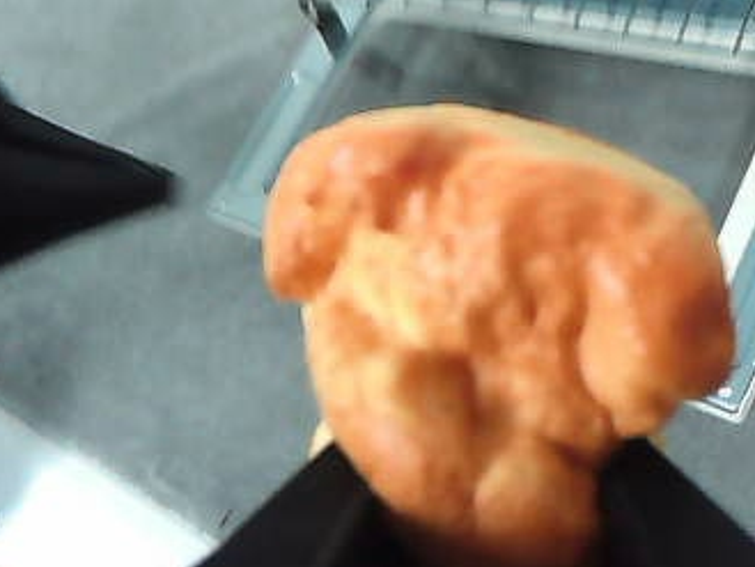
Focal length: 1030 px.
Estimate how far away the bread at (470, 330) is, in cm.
9.6
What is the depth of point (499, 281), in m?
0.091
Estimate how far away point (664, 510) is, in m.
0.090
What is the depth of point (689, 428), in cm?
38.6
